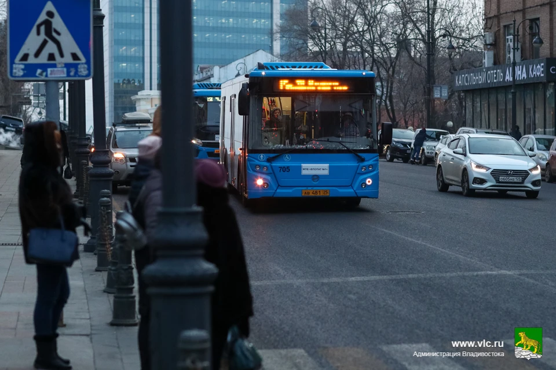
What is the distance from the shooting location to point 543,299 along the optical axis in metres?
8.59

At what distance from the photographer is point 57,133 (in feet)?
19.5

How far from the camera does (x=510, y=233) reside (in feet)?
46.3

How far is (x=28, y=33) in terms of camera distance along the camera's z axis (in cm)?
701

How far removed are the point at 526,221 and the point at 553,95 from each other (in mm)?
29697

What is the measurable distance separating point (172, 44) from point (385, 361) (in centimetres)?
338

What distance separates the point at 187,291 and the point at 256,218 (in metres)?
13.2

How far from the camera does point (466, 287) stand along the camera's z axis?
9.30 metres

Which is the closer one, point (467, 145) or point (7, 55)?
point (7, 55)

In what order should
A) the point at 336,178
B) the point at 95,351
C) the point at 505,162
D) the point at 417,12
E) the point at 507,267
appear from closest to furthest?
the point at 95,351, the point at 507,267, the point at 336,178, the point at 505,162, the point at 417,12

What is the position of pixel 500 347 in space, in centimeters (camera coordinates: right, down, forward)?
(165, 121, 677)

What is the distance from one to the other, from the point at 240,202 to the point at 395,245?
8291 mm

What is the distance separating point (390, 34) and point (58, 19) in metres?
57.5

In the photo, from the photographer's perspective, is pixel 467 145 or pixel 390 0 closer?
pixel 467 145

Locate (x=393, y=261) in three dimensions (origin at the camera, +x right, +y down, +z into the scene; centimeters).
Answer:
(143, 95, 1125)

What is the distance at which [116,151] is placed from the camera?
2394 cm

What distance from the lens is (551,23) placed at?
4634 cm

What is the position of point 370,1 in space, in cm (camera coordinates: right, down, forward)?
(636, -1258, 6234)

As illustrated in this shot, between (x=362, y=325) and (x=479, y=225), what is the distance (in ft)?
27.2

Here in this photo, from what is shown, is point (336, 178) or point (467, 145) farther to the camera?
point (467, 145)

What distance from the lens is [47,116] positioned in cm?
698

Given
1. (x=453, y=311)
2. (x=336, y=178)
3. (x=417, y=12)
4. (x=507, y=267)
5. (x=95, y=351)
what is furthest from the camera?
(x=417, y=12)

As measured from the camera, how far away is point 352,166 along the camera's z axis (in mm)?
17578
